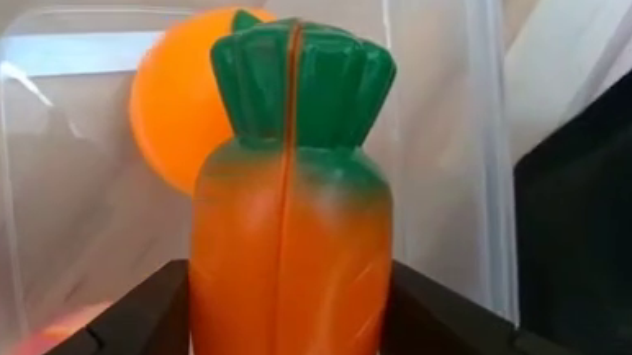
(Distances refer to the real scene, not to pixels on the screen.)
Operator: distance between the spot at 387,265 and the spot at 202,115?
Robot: 66 millimeters
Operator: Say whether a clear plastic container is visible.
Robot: Yes, a clear plastic container is visible.
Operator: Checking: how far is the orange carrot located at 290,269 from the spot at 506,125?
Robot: 184 millimeters
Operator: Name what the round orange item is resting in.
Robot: A clear plastic bin
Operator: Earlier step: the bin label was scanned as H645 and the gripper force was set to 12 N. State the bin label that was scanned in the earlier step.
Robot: The scanned bin label was H645.
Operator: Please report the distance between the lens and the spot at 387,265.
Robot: 92 millimeters
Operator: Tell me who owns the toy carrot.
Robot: I can't tell who owns it from the photo.
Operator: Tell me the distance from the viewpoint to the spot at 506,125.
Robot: 243 millimeters
